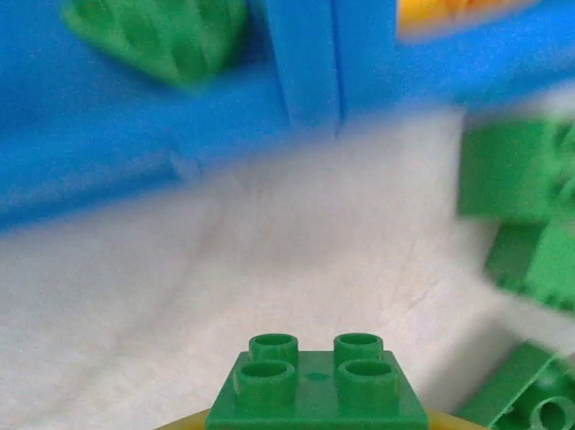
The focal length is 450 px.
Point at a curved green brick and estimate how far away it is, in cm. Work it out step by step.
Pixel: (179, 33)
Edge pixels: (78, 34), (245, 34)
Size in the image = 245 − 78 = 167 px
True size ≈ 5.2 cm
Distance = focal length × true size ÷ size in the image = 450 × 5.2 ÷ 167 = 14.0 cm
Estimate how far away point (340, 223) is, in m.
0.161
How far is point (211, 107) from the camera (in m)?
0.103
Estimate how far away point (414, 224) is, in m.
0.162
